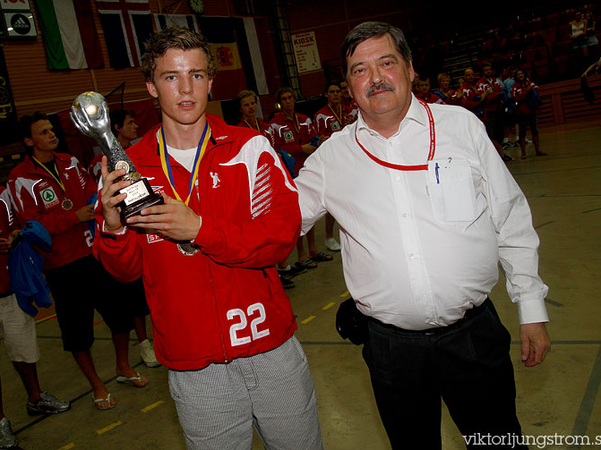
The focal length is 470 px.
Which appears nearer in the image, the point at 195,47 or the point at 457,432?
the point at 195,47

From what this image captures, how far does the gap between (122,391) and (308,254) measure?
10.5 feet

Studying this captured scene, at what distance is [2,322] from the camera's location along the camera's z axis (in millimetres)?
3291

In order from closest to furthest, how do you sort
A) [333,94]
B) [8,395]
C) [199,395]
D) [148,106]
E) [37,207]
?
1. [199,395]
2. [37,207]
3. [8,395]
4. [333,94]
5. [148,106]

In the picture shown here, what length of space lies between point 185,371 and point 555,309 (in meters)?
2.95

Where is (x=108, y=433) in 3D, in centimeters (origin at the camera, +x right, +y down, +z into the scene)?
(-129, 141, 317)

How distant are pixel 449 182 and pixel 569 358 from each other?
6.33 ft

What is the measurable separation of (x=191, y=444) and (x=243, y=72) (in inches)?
621

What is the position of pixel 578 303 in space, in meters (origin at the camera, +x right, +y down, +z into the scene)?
(2.06, 0.58, 3.48)

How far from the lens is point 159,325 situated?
1634mm

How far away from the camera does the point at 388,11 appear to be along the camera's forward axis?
20637 mm

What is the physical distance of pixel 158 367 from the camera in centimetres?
404

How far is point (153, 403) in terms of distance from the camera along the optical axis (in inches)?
135

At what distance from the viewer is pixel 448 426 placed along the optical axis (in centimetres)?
259

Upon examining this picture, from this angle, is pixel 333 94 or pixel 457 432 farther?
pixel 333 94

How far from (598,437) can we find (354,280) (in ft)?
4.90

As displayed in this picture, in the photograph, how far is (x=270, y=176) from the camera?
5.38 ft

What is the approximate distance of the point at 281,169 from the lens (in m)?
1.68

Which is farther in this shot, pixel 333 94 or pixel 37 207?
pixel 333 94

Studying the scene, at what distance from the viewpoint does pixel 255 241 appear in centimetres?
149

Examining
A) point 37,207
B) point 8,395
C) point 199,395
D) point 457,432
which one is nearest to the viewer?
point 199,395

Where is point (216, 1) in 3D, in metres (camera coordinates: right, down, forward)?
(-2.85, -7.58, 15.92)

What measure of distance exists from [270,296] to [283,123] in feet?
15.0
